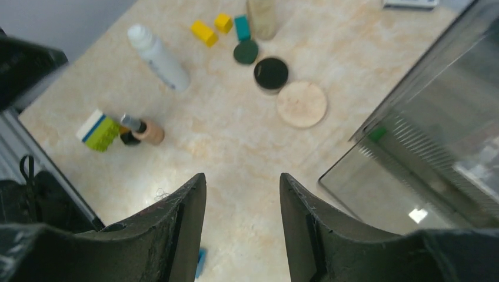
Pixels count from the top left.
A scanner reads this picture one horizontal line at a time, beginning with the top line. Which of the white bottle located at (158, 57) or the small tan bottle located at (147, 132) does it reach first?
A: the small tan bottle
B: the white bottle
B: the white bottle
Suppose the image is mirrored top-to-bottom; is the small tan bottle located at (147, 132) then positioned lower in it than the white bottle located at (158, 57)?
A: no
B: yes
A: no
Turned a quarter turn clockwise, would the small tan bottle located at (147, 132) sit above the beige round disc located at (302, 101) in the picture?
A: yes
B: no
A: yes
Should a rope on the small tan bottle located at (147, 132) be pulled leftwards to centre it in the frame?
A: no
B: yes
A: no
